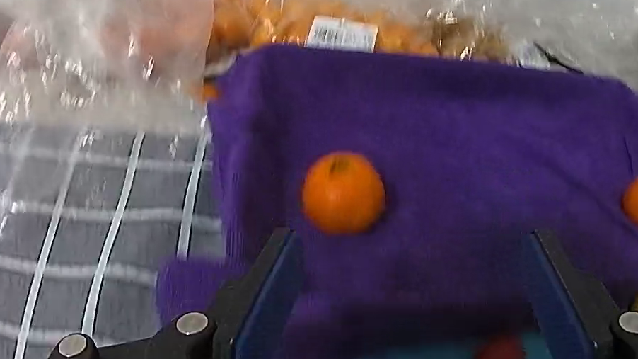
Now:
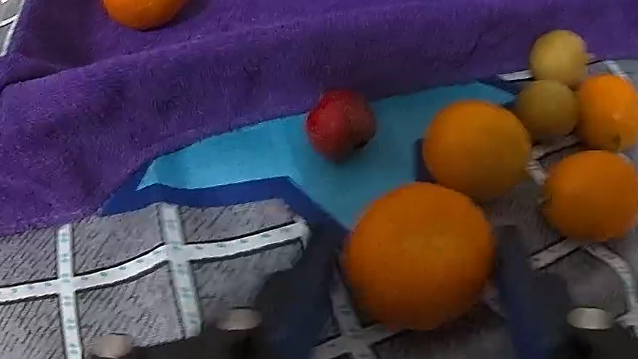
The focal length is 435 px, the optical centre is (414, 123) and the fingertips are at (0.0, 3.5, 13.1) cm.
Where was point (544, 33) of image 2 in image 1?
out of view
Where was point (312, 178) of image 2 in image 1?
out of view
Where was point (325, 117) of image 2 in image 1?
out of view
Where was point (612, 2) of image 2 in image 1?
out of view
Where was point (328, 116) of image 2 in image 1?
out of view
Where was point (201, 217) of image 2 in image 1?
out of view
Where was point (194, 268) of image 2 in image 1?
out of view
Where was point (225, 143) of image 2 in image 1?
[410, 353]
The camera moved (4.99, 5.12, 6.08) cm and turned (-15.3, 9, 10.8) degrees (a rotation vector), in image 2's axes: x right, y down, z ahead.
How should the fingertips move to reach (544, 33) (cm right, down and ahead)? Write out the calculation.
Same point in image 1: out of view, so can't triangulate
Estimated depth ≈ 18.5 cm
Right of the camera ≈ 5.8 cm
Down from the camera ≈ -4.0 cm
Offset = (right, down, depth) - fingertips = (5.8, -4.0, 18.5) - (0.0, 3.5, 13.1) = (5.8, -7.5, 5.4) cm
Between the fingers? no
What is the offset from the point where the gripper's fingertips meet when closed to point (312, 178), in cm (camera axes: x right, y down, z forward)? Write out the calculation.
Same point in image 1: out of view, so can't triangulate
Estimated depth ≈ 14.1 cm
Right of the camera = (x - centre x) × depth / focal length = (312 - 414) × 14.1 / 435 = -3.3 cm
Down from the camera = (y - centre y) × depth / focal length = (178 - 123) × 14.1 / 435 = 1.8 cm
Offset = (right, down, depth) - fingertips = (-3.3, 1.8, 14.1) - (0.0, 3.5, 13.1) = (-3.3, -1.7, 1.0) cm
Between the fingers? maybe
